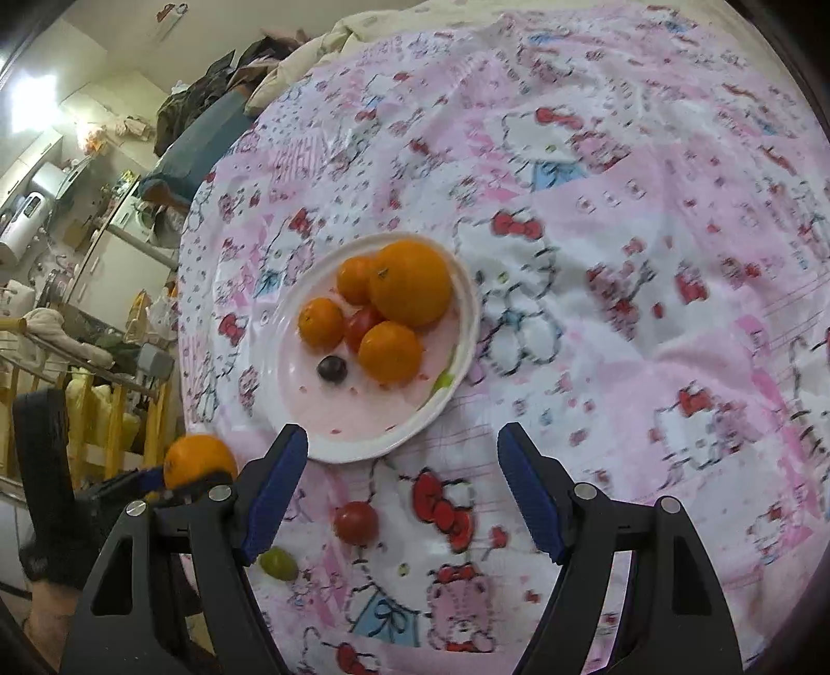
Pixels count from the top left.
comparing the red tomato at (356, 521) and the medium orange at (410, 286), the one that's actually smaller is the red tomato.
The way the red tomato at (356, 521) must go, vertically in the frame, to land at the patterned pink cloth at (629, 193) is up.
In this shot, the vertical image direction of the medium orange at (410, 286) with respect to the red tomato at (356, 521) is up.
